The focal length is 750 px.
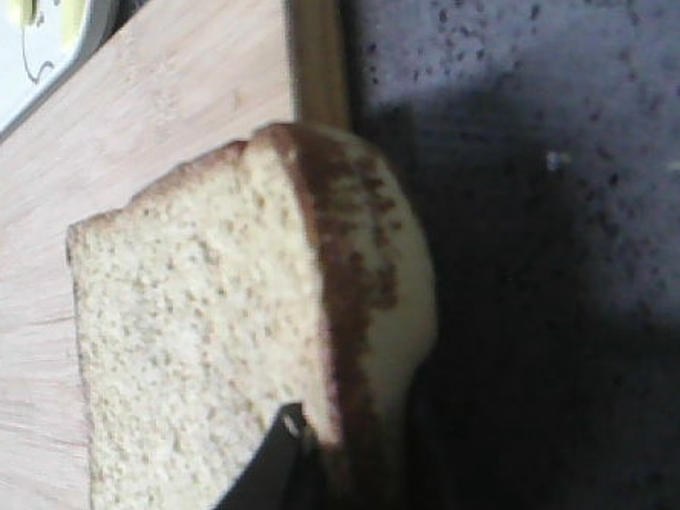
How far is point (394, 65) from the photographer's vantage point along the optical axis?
16.4 cm

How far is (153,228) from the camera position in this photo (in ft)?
0.527

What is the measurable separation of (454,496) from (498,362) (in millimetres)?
60

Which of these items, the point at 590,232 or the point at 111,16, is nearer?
the point at 590,232

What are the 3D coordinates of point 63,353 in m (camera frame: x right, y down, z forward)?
(-0.103, 0.036, 0.284)

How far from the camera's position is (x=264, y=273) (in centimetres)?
11.9

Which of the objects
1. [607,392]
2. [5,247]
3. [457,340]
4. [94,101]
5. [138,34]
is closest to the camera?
[607,392]

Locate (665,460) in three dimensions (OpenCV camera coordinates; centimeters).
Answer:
(4.9, 3.1, 11.5)

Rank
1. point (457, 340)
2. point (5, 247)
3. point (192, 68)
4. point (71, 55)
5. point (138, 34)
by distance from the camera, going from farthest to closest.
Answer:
point (5, 247) > point (71, 55) > point (138, 34) > point (192, 68) > point (457, 340)

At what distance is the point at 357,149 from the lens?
112 mm

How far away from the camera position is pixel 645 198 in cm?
11.8

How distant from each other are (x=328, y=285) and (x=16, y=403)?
10.99 inches

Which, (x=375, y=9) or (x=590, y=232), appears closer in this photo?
(x=590, y=232)

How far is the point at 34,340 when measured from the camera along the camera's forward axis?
311mm

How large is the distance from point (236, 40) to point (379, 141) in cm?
4.5

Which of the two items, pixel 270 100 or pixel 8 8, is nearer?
pixel 270 100

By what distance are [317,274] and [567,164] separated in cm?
5.3

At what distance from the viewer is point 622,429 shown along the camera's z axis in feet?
0.396

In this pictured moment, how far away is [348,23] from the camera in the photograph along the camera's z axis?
175 millimetres

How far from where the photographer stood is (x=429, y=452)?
9.4 centimetres

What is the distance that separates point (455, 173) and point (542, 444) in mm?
54

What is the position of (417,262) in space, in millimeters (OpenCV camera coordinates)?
(11, 1, 108)

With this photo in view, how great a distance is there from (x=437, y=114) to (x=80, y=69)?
162 millimetres
